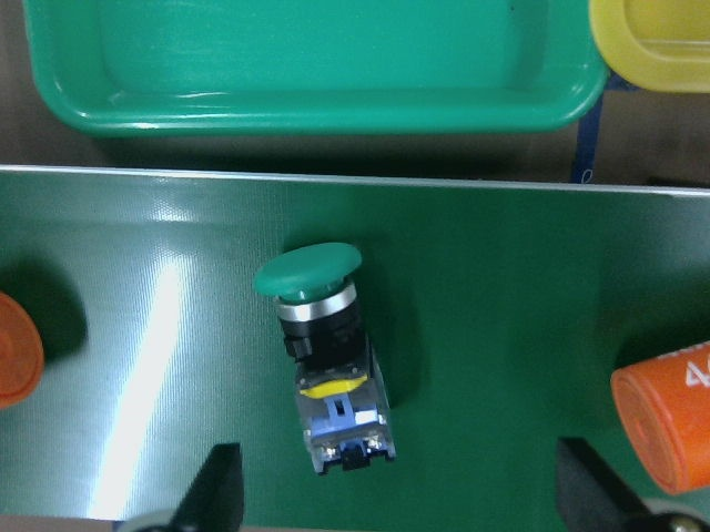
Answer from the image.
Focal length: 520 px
Estimate depth: the spot at pixel (447, 149).
A) 146mm
B) 253mm
Answer: B)
Could you estimate how far the spot at pixel (104, 54) is from the camera?
A) 675mm
B) 242mm
C) 404mm
D) 145mm
Answer: B)
What's the depth to the spot at pixel (609, 406)?
A) 209mm
B) 127mm
C) 77mm
Answer: A)
Guess how far the spot at pixel (634, 252) is from the lens.
A) 194mm
B) 51mm
C) 80mm
D) 125mm
Answer: A)
I'd like the distance from the camera to the spot at pixel (591, 333).
A) 202mm
B) 99mm
Answer: A)
